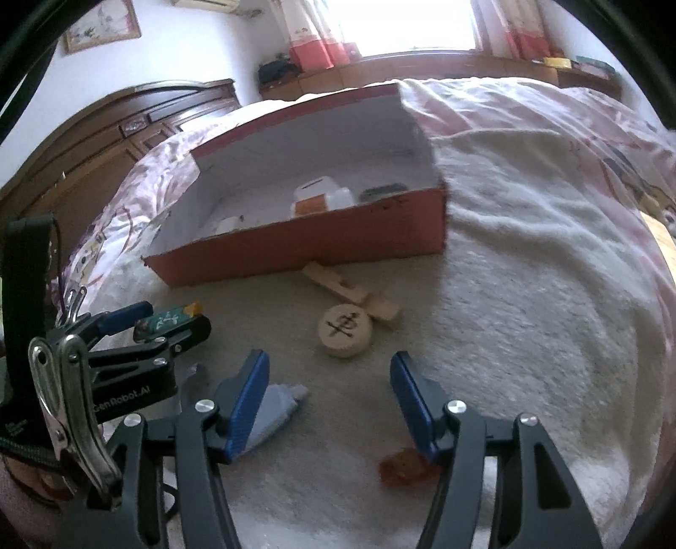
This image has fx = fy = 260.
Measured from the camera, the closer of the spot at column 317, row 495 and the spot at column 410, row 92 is the spot at column 317, row 495.
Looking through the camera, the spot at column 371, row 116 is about 23 cm away.
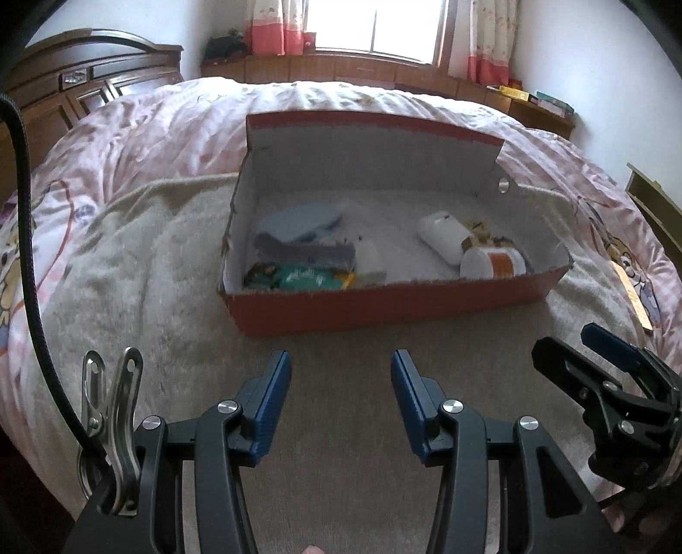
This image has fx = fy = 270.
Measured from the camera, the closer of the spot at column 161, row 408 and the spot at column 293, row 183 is the spot at column 161, row 408.
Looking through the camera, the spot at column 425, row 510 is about 10 cm away.
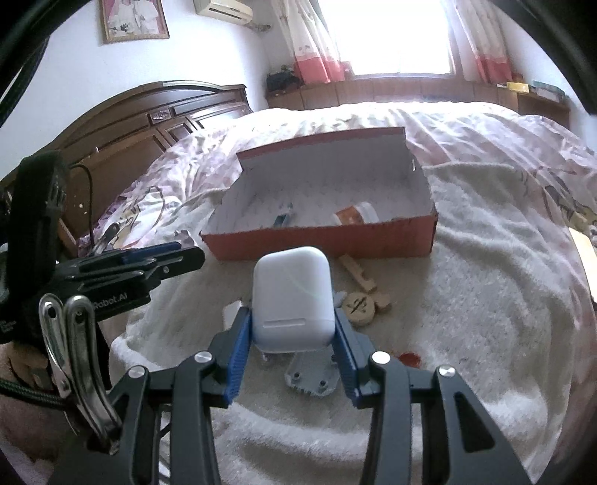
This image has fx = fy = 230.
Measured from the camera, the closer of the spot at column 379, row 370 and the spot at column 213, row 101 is the spot at column 379, row 370.
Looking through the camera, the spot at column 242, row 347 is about 9 cm away.
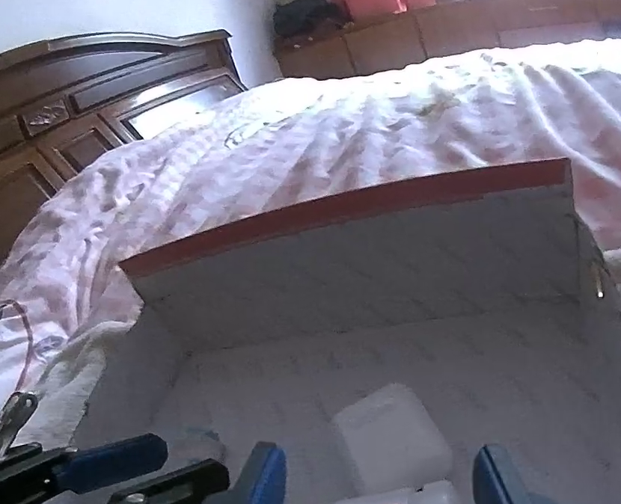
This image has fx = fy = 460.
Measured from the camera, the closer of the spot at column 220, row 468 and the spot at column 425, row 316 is the spot at column 220, row 468.
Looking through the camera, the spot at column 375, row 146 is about 46 cm away.
